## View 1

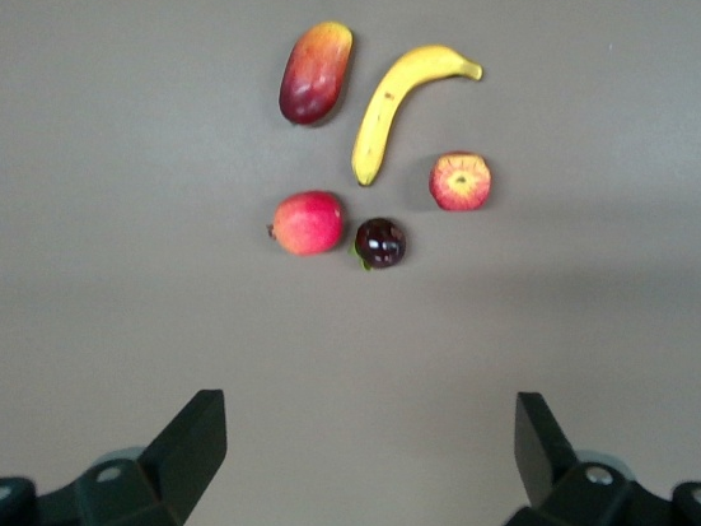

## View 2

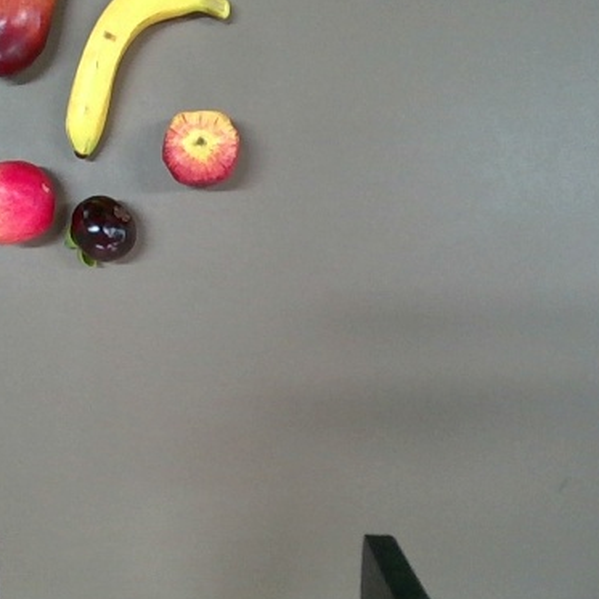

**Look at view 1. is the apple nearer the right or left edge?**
right

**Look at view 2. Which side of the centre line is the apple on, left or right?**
left

